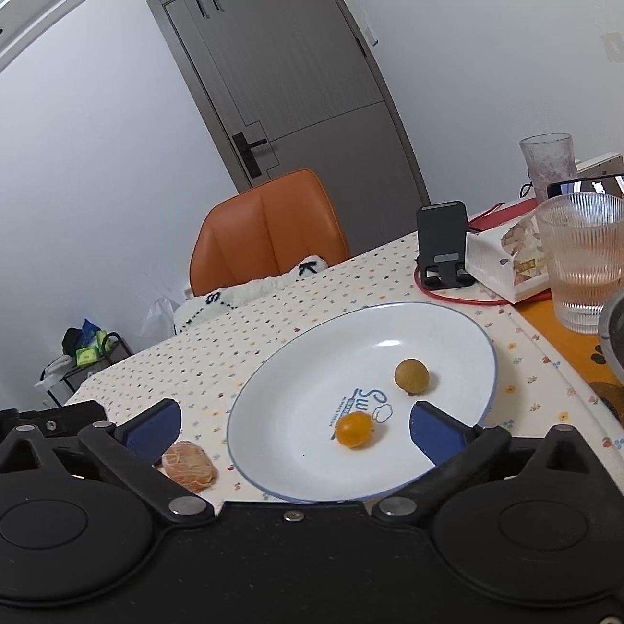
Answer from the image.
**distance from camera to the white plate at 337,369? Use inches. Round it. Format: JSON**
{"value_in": 13}

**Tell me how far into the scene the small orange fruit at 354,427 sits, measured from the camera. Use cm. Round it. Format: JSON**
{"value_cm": 24}

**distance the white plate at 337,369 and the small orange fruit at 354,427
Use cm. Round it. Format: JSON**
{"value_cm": 9}

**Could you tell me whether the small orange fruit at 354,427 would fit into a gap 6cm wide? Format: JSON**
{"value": true}

